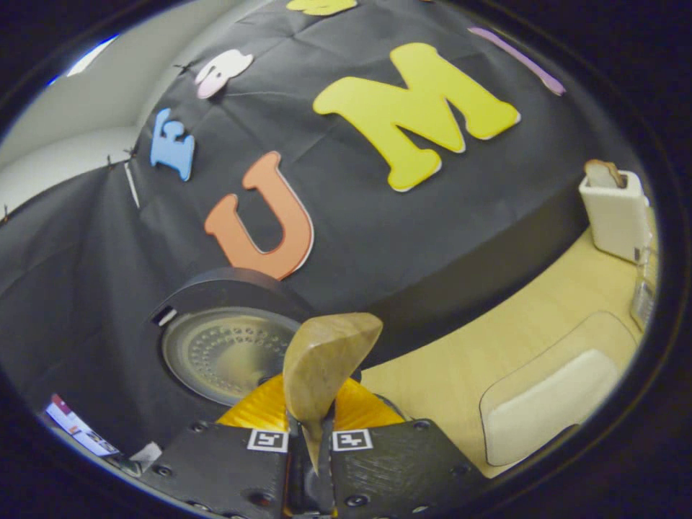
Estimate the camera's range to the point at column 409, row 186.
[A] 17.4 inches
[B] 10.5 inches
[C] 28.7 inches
[A]
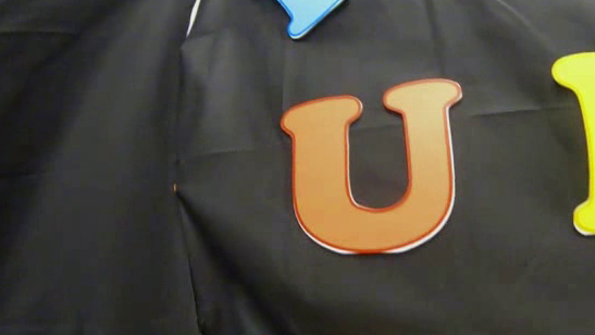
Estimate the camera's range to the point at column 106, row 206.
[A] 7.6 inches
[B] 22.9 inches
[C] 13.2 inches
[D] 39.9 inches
[B]
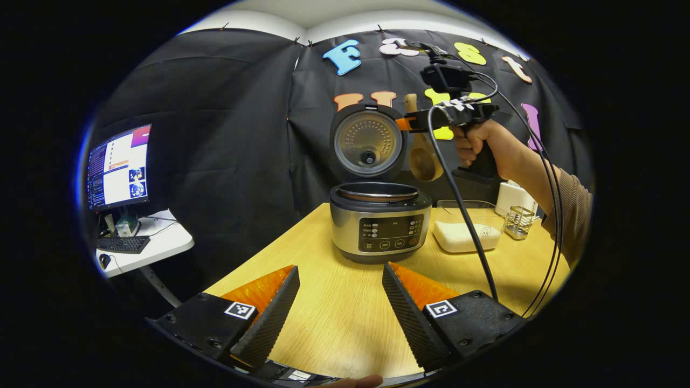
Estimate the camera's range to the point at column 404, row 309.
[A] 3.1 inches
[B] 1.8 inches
[A]
